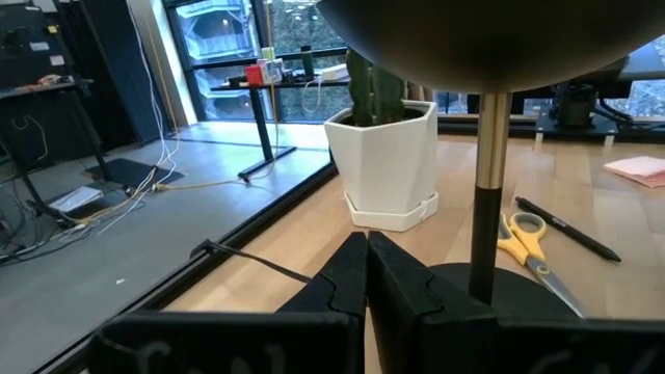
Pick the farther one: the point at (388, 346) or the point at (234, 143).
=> point at (234, 143)
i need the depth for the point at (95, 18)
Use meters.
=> 3.49
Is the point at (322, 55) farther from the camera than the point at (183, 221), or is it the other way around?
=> point at (322, 55)
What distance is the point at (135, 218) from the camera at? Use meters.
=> 2.47
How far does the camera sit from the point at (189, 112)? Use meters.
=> 4.50
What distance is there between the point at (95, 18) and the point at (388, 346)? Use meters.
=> 4.63
